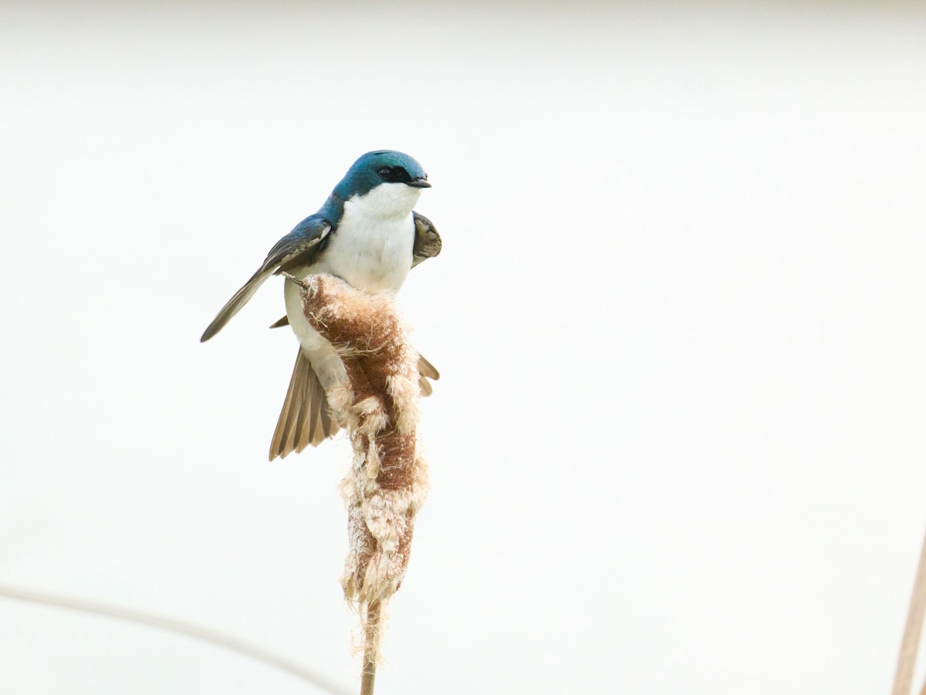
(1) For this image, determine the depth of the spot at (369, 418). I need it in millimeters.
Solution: 472 mm.
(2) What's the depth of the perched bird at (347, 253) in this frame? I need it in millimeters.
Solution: 665 mm.
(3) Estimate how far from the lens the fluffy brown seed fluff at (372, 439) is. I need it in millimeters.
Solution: 470 mm.
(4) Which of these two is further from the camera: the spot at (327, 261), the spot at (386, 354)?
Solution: The spot at (327, 261).
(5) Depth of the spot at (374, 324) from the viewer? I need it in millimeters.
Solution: 479 mm.
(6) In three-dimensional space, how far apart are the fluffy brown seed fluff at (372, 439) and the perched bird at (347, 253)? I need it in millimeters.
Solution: 208 mm.
